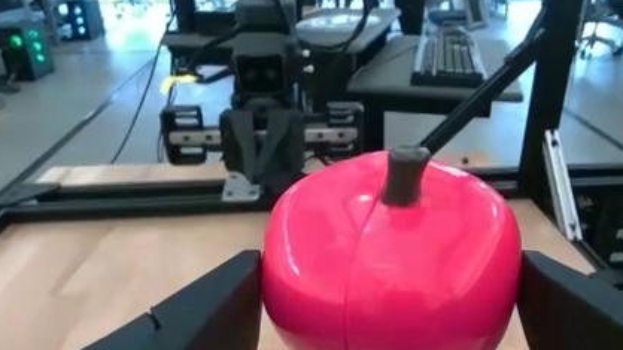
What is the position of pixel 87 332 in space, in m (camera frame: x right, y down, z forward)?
(-0.211, 0.150, 0.468)

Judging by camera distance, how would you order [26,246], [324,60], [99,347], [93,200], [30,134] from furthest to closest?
[30,134], [324,60], [93,200], [26,246], [99,347]

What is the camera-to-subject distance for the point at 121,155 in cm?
298.3

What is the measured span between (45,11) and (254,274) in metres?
5.537

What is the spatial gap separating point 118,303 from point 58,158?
9.176 feet

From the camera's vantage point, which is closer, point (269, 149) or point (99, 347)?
point (99, 347)

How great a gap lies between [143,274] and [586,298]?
1.757ft

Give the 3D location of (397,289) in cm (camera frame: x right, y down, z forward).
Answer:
(1.5, 2.1, 8.5)

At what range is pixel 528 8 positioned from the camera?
487.8 centimetres

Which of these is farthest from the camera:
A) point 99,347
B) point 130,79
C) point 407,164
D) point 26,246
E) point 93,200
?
point 130,79

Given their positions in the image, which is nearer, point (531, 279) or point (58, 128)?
point (531, 279)

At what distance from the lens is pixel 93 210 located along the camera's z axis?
2.175 feet

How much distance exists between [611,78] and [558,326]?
4.873 meters

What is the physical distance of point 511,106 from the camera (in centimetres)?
94.7

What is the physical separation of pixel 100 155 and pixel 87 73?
6.988 ft

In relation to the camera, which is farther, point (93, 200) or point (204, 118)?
point (93, 200)

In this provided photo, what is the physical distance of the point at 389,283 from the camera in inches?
3.37

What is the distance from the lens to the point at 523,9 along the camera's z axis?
486.1 centimetres

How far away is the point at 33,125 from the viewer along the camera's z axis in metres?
3.541

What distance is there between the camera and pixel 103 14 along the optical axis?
5200 mm

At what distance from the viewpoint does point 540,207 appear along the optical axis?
649 millimetres

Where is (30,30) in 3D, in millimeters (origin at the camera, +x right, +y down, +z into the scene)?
(-2479, -1277, 4528)

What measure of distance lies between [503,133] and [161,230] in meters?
0.638
